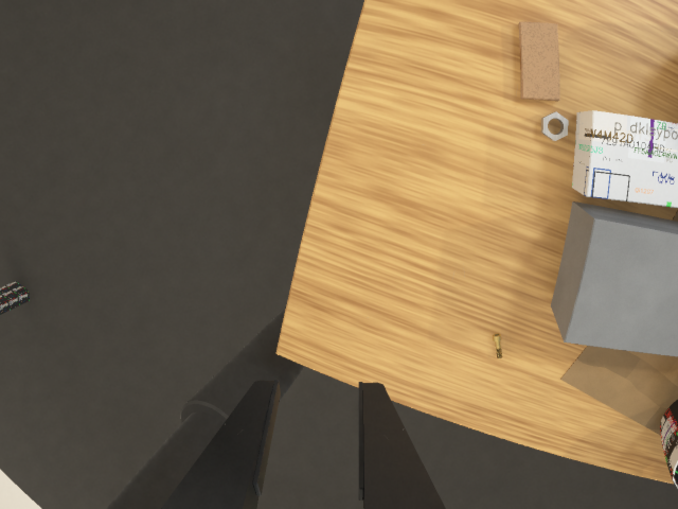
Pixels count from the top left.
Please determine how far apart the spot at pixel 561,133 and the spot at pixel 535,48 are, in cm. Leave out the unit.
7
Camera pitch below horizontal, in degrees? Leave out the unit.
65
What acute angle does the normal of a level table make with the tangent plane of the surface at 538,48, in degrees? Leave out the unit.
90
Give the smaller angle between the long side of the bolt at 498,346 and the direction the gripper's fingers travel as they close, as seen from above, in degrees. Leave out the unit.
75
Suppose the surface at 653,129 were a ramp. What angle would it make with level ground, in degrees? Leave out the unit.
0
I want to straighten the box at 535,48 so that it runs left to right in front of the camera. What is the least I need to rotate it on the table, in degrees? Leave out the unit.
88
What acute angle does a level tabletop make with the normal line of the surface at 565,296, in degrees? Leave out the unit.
0
